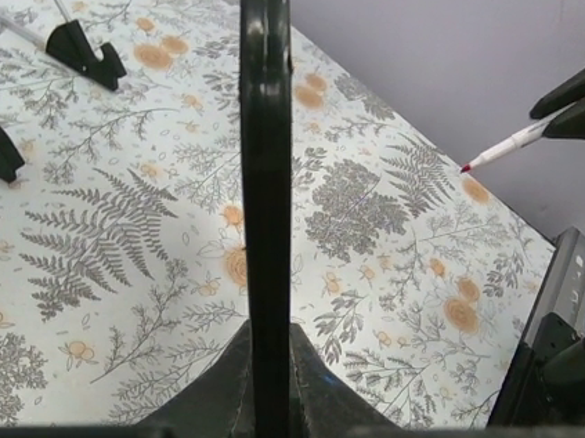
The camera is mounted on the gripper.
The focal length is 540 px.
Q1. From the camera, how far is the surface at (40, 17) in cm? Reply in plain English.
A1. The estimated depth of the surface at (40, 17) from the camera is 53.1 cm.

Q2. What's the distance to the surface at (383, 384) from the camera position in cm? Reply in plain English.
A2. The camera is separated from the surface at (383, 384) by 42.8 cm.

Q3. Compute the depth of the surface at (336, 144) in camera coordinates. Use cm. Reply in plain English.
A3. The surface at (336, 144) lies at roughly 61.5 cm from the camera.

